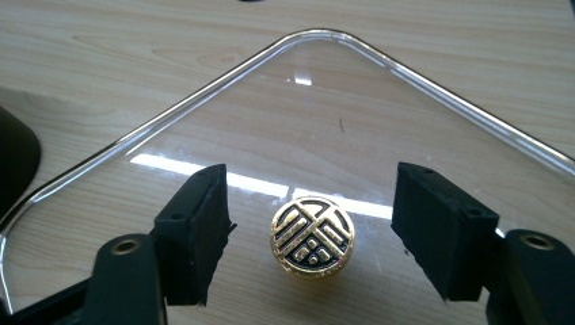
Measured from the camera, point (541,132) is 16.9 cm away.
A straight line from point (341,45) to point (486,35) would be 10.7 cm long.
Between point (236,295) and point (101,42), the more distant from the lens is point (101,42).
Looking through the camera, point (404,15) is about 23.2 cm away.
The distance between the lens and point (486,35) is 21.4 cm.
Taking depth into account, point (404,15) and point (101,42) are 24.3 cm apart.
